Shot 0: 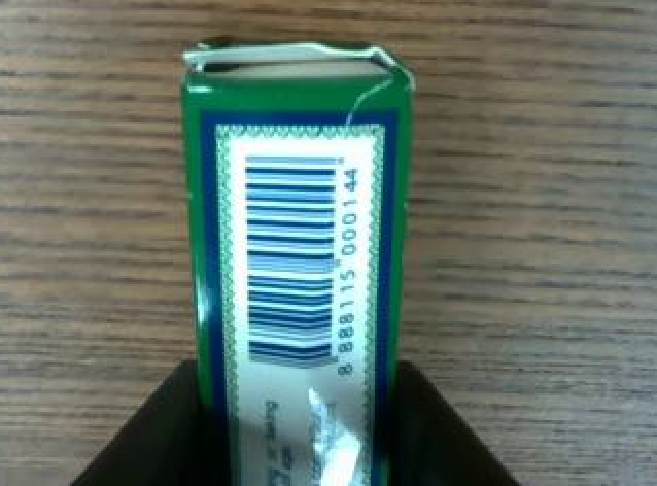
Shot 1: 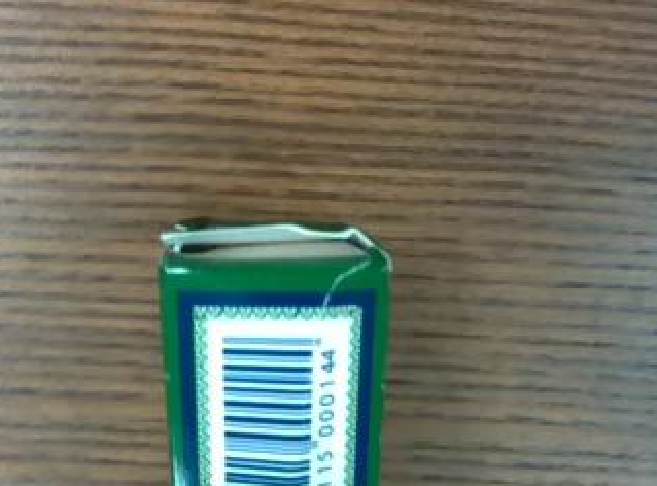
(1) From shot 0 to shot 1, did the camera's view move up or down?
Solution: up
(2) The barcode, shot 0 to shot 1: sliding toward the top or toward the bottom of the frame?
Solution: toward the bottom
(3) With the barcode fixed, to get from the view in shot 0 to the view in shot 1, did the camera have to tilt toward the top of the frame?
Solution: yes
